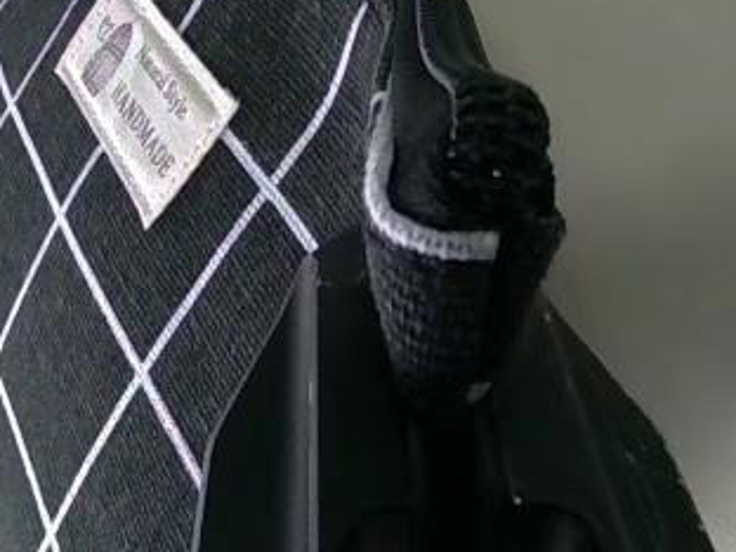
dist the spot at pixel (402, 475) to the spot at pixel (161, 225)?
A. 8.4 cm
B. 5.8 cm
Answer:
A
What's the depth of the spot at pixel (411, 38) in this frame?
A. 5.0 cm
B. 2.8 cm
C. 9.2 cm
Answer:
C
I want the depth gap: how far behind the spot at pixel (503, 458) is the spot at pixel (112, 524)?
A. 4.5 cm
B. 6.8 cm
Answer:
B
Distance from camera: which is greater, the spot at pixel (161, 225) or the spot at pixel (458, 357)?
A. the spot at pixel (161, 225)
B. the spot at pixel (458, 357)
Answer:
A
Between the spot at pixel (29, 458) and the spot at pixel (402, 475), what's closest to the camera?
A. the spot at pixel (402, 475)
B. the spot at pixel (29, 458)
Answer:
A
If I drew a straight line from the spot at pixel (29, 458) to the spot at pixel (458, 357), how long would it be?
A. 5.7 cm
B. 11.2 cm
C. 2.9 cm
Answer:
B
